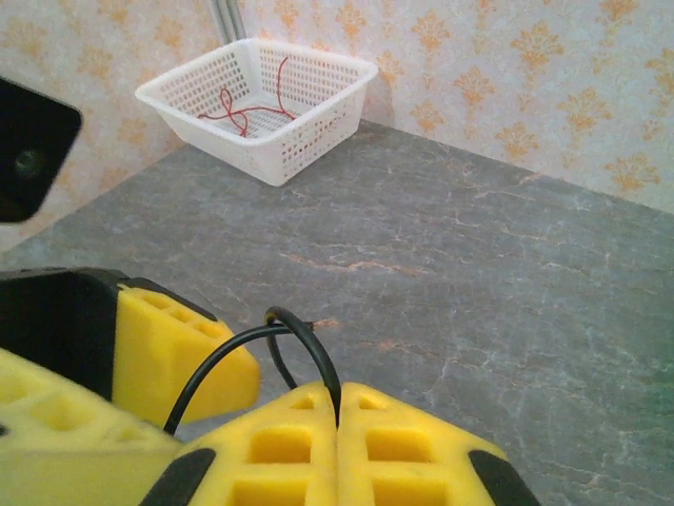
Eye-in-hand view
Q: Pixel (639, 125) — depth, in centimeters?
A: Around 45.4cm.
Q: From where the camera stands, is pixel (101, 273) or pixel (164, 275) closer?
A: Going with pixel (101, 273).
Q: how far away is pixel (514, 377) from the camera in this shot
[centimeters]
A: Its depth is about 37.1cm.
